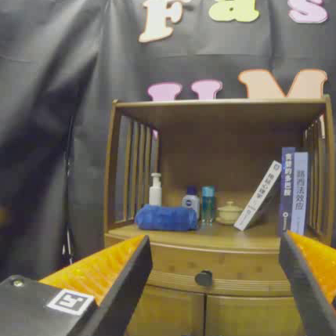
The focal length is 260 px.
> Which has more distance from the camera: the rolled blue towel at (166, 218) or the round dark knob at (203, 278)?
The rolled blue towel
> Let me know the depth of the small lidded pot at (228, 212). A rough figure will do.
78 centimeters
> The spot at pixel (201, 11) and the spot at pixel (21, 47): which of them is farther from the lens?
The spot at pixel (201, 11)
